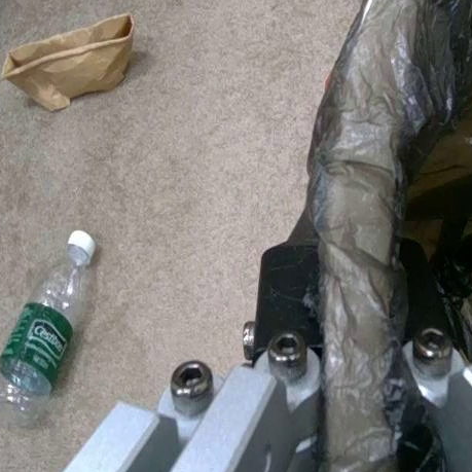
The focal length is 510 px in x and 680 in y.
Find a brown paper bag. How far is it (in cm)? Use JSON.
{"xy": [75, 63], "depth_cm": 72.1}
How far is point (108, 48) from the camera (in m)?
0.720
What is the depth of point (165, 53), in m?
0.781
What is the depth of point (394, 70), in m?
0.128
